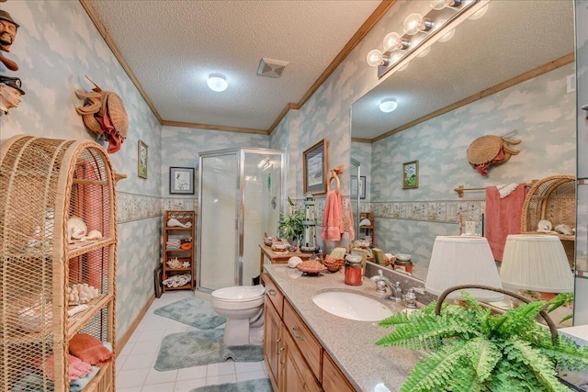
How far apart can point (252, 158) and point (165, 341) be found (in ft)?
7.60

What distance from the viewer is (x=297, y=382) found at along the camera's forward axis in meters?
1.21

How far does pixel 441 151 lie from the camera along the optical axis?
48.3 inches

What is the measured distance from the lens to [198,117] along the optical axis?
3.88m

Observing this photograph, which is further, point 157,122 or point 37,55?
point 157,122

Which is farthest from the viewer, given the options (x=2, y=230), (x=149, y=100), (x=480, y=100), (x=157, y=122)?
(x=157, y=122)

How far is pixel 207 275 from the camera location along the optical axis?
12.4 feet

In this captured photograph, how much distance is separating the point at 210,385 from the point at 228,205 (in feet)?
7.41

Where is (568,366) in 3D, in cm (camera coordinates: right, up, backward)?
(54, -33, -52)

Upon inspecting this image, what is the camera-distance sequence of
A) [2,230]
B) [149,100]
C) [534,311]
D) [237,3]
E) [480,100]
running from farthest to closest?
[149,100] → [237,3] → [480,100] → [2,230] → [534,311]

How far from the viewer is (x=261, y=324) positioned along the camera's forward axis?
249 centimetres

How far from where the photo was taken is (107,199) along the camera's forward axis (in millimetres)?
1466

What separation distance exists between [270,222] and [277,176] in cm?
65

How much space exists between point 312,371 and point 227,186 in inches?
120

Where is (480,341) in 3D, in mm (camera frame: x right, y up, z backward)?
(390, -303, -554)

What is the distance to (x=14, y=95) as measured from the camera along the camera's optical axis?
0.95 m

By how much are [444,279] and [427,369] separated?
0.40m

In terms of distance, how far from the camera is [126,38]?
6.64 feet

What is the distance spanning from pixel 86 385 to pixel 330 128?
2191mm

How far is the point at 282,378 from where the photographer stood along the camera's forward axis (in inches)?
58.3

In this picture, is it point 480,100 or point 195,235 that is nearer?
point 480,100

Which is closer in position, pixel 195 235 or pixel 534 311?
pixel 534 311

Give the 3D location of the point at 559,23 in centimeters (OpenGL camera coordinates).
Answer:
(81, 53, -81)
